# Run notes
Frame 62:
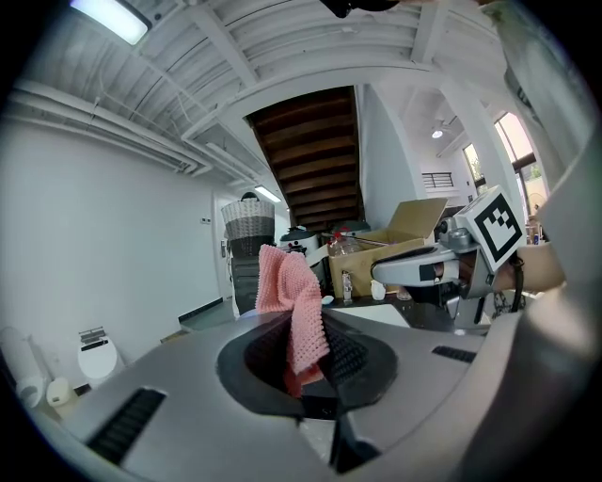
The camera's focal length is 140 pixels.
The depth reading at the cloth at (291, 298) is 11.0 cm.
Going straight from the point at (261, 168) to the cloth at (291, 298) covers 308.8 cm.
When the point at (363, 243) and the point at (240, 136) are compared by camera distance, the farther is the point at (240, 136).
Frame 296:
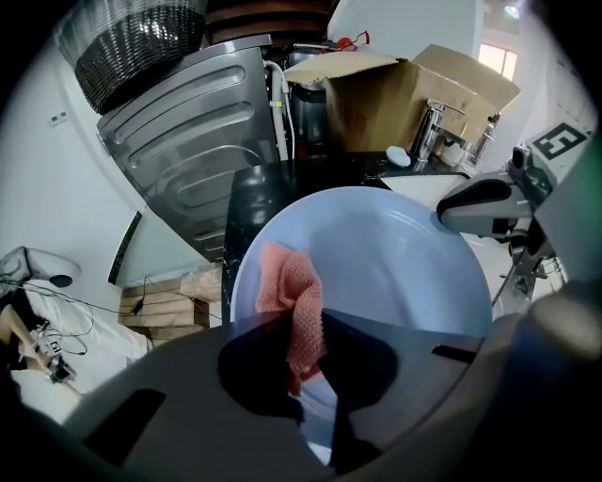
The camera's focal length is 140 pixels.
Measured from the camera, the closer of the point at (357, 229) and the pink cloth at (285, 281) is the pink cloth at (285, 281).
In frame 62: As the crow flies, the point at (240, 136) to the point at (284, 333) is 217.2 cm.
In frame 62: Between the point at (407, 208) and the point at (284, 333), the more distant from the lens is the point at (407, 208).
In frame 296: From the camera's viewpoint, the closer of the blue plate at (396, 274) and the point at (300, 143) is the blue plate at (396, 274).
